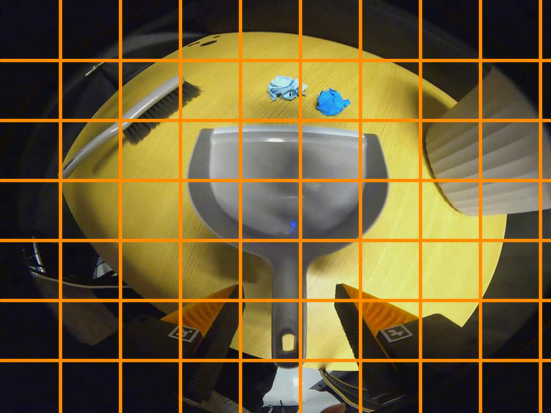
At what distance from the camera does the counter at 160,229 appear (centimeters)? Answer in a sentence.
From the viewpoint of this photo, the counter at 160,229 is 18.7 cm away.

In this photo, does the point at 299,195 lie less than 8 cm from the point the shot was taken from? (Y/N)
N.

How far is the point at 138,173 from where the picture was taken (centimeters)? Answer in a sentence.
The photo places the point at 138,173 at a depth of 20.1 cm.

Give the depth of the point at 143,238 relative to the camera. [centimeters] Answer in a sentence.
Looking through the camera, the point at 143,238 is about 18.6 cm away.

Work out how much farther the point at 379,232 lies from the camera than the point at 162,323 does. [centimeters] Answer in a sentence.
The point at 379,232 sits deeper in the scene than the point at 162,323, by 11.2 cm.

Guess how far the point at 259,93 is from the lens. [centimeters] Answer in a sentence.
The distance from the camera to the point at 259,93 is 22.0 cm.

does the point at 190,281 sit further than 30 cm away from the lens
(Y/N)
N.

